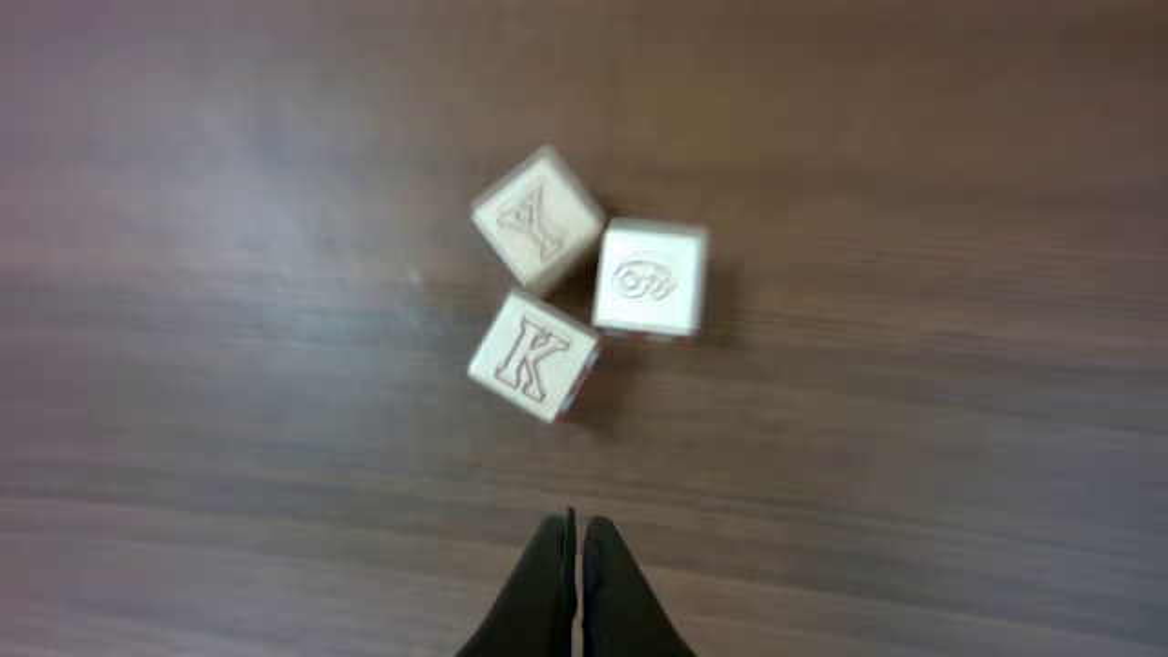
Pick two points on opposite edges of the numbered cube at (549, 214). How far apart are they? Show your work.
Physical span ~ 3.3 cm
Edges: (499, 254), (583, 189)
Span in the image = sqrt((583 - 499)**2 + (254 - 189)**2) = 106 px
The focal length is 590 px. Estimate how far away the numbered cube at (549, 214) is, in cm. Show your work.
Depth = focal length * physical span / span in the image = 590 * 3.3 / 106 = 18.4 cm
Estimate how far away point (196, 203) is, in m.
0.231
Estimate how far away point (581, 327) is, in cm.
18.1
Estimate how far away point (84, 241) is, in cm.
23.4
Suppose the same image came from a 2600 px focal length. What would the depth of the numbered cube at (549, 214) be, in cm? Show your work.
Depth = focal length * physical span / span in the image = 2600 * 3.3 / 106 = 80.9 cm
